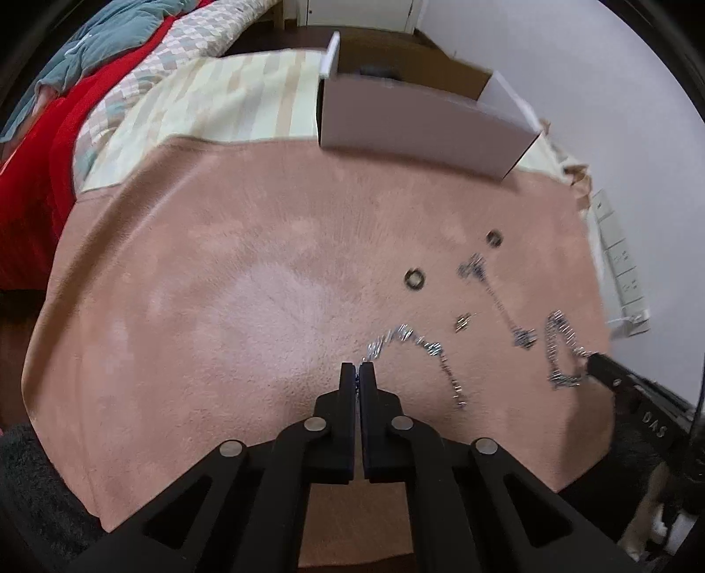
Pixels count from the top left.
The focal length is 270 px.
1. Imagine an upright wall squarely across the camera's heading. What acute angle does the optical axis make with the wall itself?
21°
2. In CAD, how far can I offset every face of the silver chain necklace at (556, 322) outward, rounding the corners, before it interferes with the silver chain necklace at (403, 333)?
85 mm
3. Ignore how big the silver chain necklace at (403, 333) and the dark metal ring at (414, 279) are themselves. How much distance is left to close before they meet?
25 mm
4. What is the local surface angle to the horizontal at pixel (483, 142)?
90°
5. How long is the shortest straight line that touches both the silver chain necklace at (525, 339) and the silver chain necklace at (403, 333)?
51 mm
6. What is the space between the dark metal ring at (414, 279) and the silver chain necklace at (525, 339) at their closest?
29 mm
